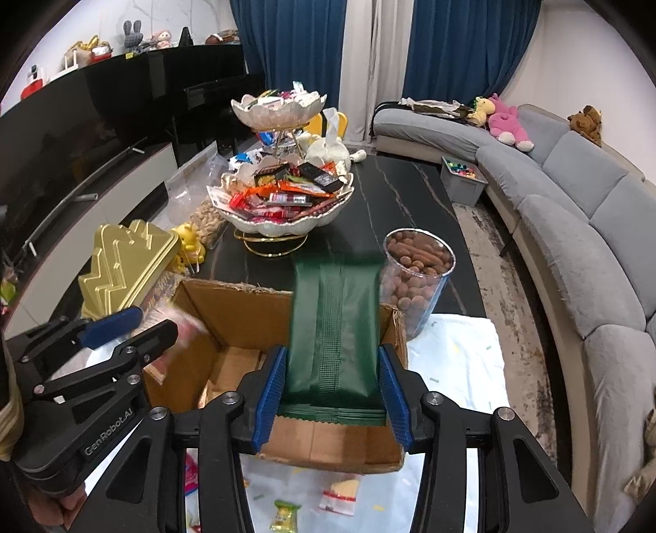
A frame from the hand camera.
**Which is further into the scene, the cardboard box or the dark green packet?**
the cardboard box

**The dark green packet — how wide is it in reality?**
around 4.1 centimetres

